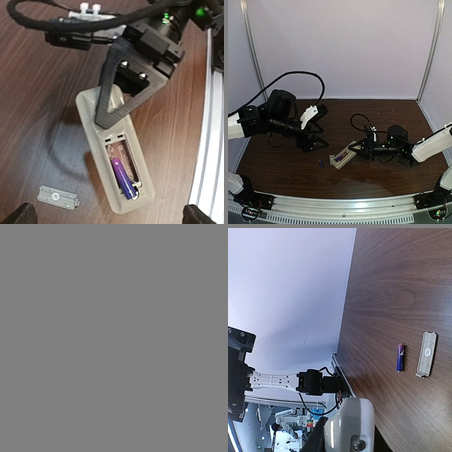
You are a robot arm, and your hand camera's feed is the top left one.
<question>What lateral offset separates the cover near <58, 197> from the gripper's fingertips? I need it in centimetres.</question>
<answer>Left by 7 cm</answer>
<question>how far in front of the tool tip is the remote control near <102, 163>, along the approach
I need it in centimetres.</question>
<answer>10 cm</answer>
